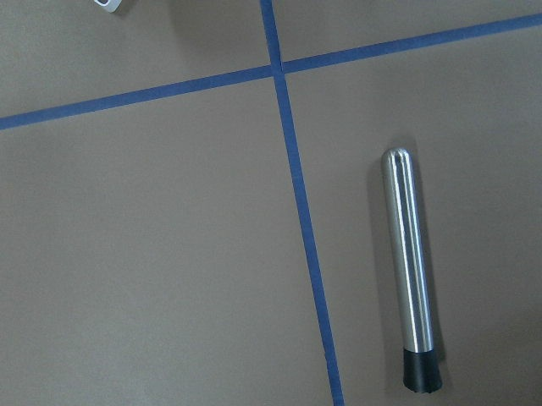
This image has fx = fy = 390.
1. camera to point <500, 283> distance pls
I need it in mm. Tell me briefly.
350 millimeters.
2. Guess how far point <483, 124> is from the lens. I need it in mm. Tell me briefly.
Looks like 337 millimeters.
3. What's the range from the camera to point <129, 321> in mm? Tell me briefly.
It's roughly 358 millimeters from the lens.
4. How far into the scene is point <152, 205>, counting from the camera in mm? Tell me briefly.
347 millimeters from the camera.
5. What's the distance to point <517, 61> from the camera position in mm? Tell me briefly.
331 millimeters from the camera.
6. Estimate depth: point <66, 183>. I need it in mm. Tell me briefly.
Roughly 346 millimeters.
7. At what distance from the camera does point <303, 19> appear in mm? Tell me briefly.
The depth is 329 millimeters.
